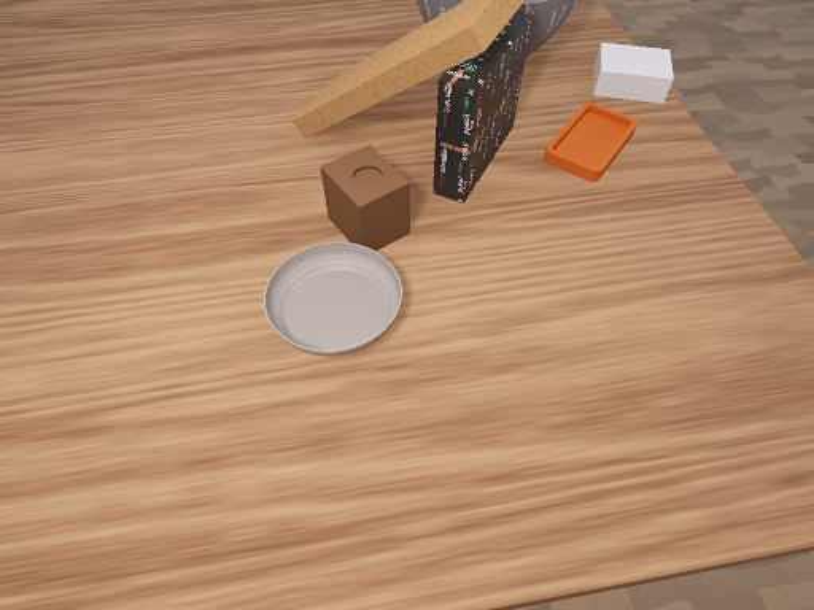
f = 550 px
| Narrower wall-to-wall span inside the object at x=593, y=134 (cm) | 5.1 |
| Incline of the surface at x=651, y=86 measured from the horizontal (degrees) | 90 |
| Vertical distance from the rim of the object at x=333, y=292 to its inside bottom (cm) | 2.3 |
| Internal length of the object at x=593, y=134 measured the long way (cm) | 9.5 |
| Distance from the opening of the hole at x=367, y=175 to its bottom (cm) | 0.3 |
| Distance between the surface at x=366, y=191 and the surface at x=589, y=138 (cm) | 27.9 |
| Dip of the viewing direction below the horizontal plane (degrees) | 54 |
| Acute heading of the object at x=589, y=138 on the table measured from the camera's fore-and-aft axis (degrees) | 36 |
